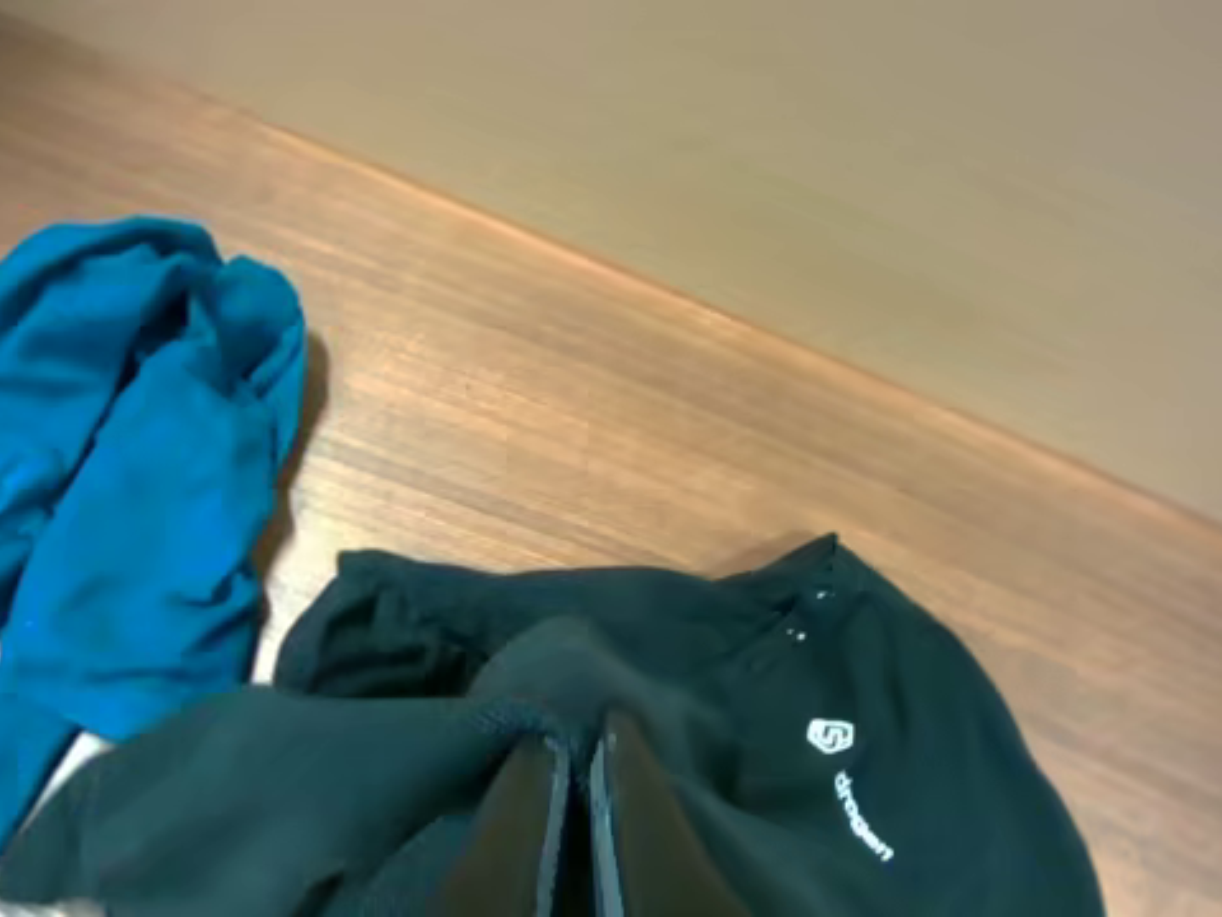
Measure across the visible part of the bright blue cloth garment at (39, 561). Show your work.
Real size ≈ 26.7 cm
Opposite edges: (39, 235), (39, 788)
Size in the image = 788 - 235 = 553 px
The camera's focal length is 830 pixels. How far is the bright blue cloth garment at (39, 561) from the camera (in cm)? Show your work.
Distance = focal length · real size / size in the image = 830 · 26.7 / 553 = 40.1 cm
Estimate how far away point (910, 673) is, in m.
0.459
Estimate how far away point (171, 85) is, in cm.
64.2
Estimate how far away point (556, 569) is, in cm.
48.3
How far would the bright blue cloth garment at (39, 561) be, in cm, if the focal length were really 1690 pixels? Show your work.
Distance = focal length · real size / size in the image = 1690 · 26.7 / 553 = 81.6 cm
